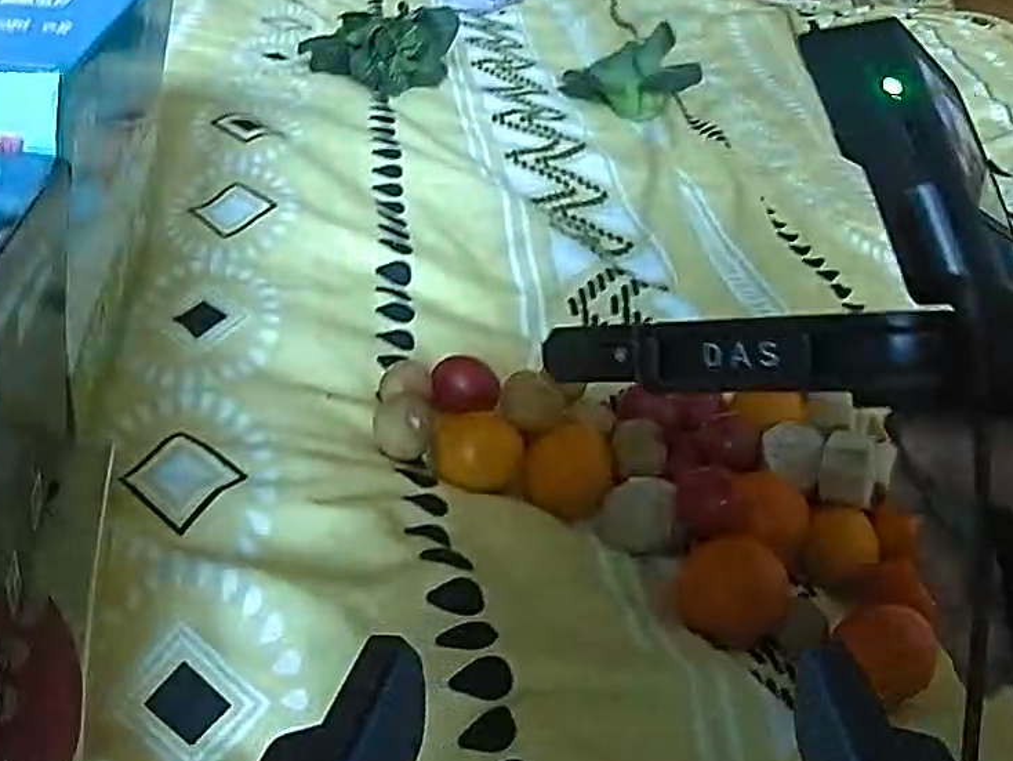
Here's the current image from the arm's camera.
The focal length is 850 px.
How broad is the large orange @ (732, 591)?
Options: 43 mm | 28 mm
43 mm
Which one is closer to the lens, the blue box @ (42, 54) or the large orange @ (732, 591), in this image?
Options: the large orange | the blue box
the blue box
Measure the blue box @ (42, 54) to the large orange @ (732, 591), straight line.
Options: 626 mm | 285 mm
285 mm
